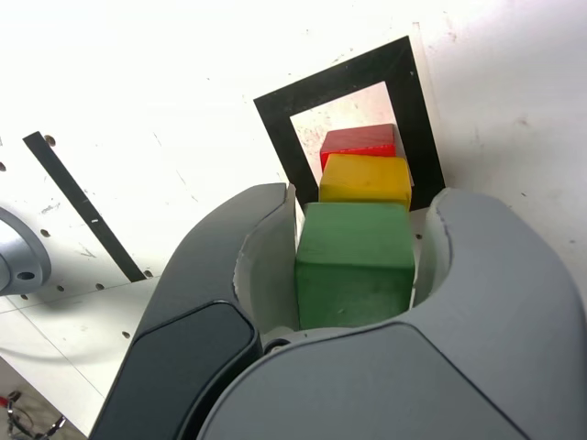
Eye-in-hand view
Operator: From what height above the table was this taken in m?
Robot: 0.225 meters
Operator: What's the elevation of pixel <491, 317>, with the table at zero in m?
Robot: 0.175 meters
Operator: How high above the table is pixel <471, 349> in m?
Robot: 0.182 meters
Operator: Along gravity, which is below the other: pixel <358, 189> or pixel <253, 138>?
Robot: pixel <253, 138>
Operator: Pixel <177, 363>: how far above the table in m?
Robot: 0.188 meters
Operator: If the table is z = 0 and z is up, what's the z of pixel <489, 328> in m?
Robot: 0.178 meters
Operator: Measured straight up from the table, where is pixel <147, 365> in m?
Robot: 0.190 meters
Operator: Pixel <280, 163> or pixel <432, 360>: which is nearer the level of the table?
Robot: pixel <280, 163>
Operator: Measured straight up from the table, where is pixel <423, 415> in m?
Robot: 0.194 meters
